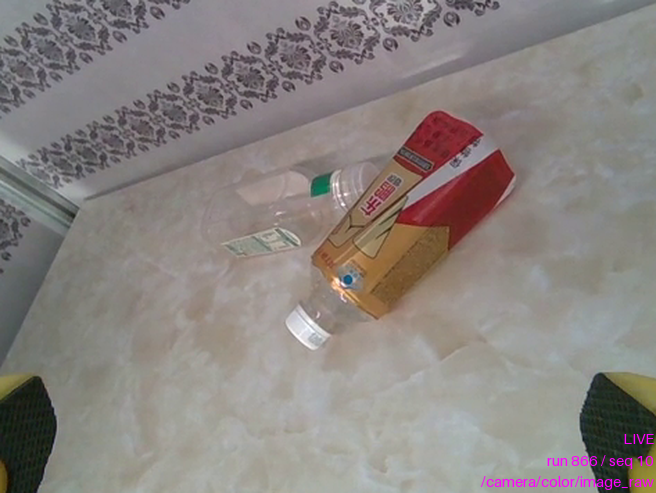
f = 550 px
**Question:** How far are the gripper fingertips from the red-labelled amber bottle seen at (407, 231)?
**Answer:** I estimate 26 centimetres.

